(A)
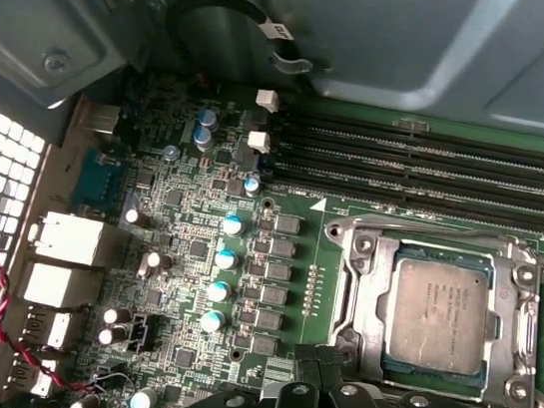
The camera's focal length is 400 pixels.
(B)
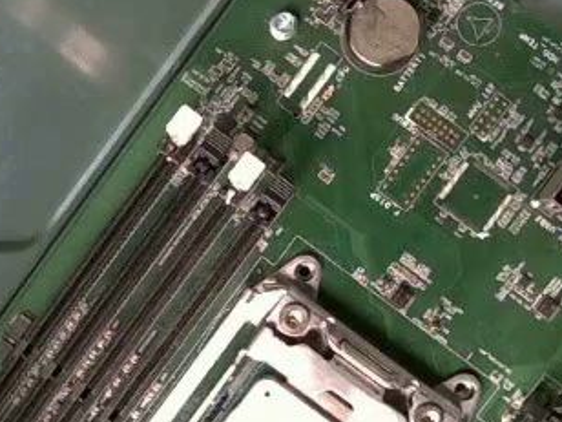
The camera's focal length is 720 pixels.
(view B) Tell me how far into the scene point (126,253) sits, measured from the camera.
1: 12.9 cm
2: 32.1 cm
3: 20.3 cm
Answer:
3
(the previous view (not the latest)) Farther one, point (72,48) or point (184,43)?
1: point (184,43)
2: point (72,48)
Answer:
1
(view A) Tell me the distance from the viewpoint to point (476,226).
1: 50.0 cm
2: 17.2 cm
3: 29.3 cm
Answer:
2
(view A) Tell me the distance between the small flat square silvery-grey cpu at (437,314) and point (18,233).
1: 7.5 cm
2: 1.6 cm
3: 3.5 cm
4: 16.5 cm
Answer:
4
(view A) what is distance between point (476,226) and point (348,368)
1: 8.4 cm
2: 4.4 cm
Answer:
1
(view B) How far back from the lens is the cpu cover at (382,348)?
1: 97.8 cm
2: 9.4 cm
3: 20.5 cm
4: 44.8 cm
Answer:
3
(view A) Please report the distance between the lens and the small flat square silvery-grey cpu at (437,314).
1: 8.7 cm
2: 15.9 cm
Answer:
2
